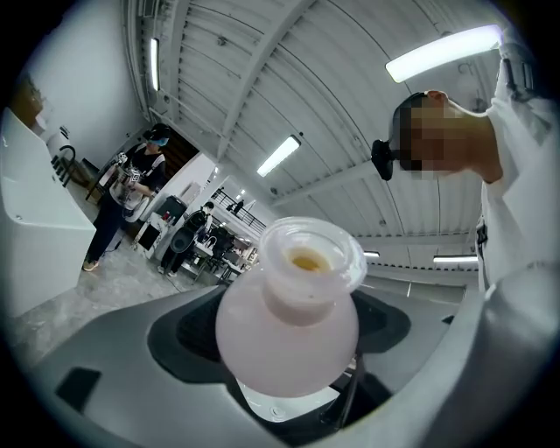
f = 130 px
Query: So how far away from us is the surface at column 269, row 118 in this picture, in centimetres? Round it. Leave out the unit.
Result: 165
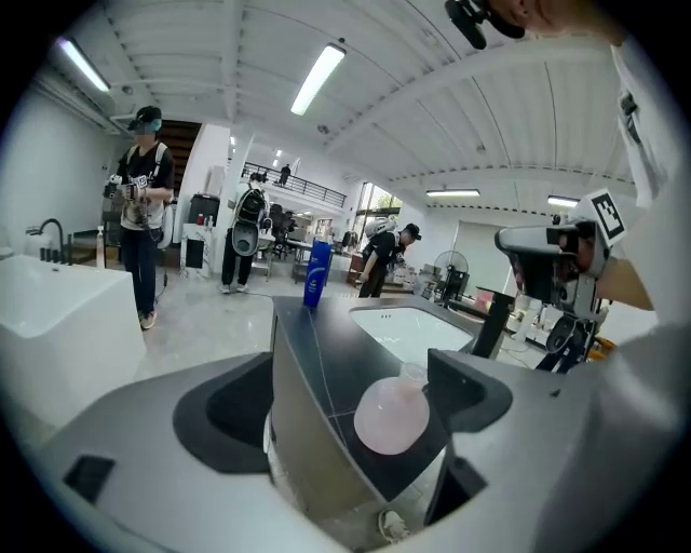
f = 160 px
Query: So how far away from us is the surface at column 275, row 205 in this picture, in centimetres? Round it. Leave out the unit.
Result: 294
